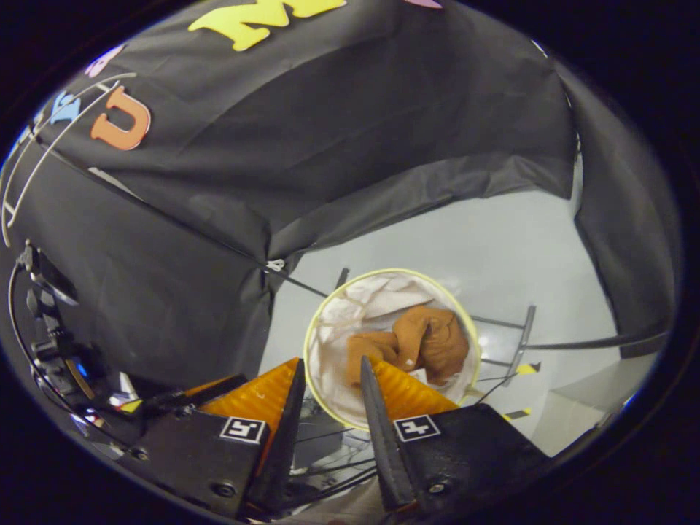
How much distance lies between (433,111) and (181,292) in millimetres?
1363

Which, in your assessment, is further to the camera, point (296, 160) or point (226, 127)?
point (296, 160)

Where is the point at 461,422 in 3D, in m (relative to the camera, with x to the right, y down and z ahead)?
(0.051, 0.077, 0.069)

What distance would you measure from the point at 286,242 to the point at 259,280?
0.29 metres

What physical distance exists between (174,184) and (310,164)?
537 mm

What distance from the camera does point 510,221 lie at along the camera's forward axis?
655 millimetres

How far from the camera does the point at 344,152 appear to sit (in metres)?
0.73

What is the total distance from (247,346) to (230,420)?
1401 mm

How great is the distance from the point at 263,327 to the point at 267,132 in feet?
4.04

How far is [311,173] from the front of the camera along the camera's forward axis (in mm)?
808

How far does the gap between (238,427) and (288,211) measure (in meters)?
1.04

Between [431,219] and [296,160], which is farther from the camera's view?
[431,219]

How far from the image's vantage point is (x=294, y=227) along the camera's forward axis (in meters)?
1.12

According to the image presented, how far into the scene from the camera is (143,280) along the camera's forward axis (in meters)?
0.73

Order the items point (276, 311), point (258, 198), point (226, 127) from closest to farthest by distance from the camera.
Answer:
point (226, 127) → point (258, 198) → point (276, 311)

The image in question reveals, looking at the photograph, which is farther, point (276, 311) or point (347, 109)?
point (276, 311)

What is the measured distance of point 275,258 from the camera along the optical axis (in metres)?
1.23

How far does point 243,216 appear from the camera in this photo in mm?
948

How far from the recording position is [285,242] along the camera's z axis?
116.8 cm

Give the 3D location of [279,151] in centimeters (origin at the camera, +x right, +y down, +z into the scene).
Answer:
(-22.7, -42.6, 67.8)

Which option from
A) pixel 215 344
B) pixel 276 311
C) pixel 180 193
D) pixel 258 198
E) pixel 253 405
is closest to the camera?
pixel 253 405

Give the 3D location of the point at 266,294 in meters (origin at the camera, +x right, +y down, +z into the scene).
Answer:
(-0.486, 0.210, 1.296)

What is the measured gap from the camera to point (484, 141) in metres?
0.67
